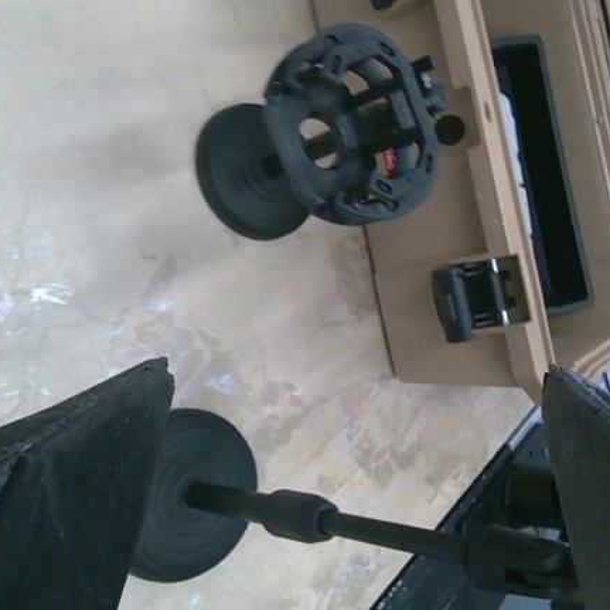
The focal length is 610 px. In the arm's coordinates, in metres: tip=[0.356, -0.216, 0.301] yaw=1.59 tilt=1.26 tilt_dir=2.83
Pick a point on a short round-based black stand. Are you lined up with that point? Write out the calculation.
Short round-based black stand: pixel (187, 535)
Spot straight below the gripper: (11, 416)
Gap right in the picture ≈ 0.110 m
Gap up in the picture ≈ -0.071 m
Picture right, in the arm's axes = (cos(yaw), sin(yaw)) = (cos(1.59), sin(1.59)) = (-0.019, 1.000)
Picture up, in the arm's axes = (-sin(yaw), cos(yaw)) = (-1.000, -0.019)
Move = gap right × picture right + gap up × picture up = 0.110 × (-0.019, 1.000) + (-0.071) × (-1.000, -0.019) = (0.069, 0.111) m
Goal = tip + move = (0.356, -0.216) + (0.069, 0.111) = (0.425, -0.105) m
Length of the move = √(0.069² + 0.111²) = 0.131 m
Lined up (within 0.02 m)? 0.131 ≥ 0.02, so no
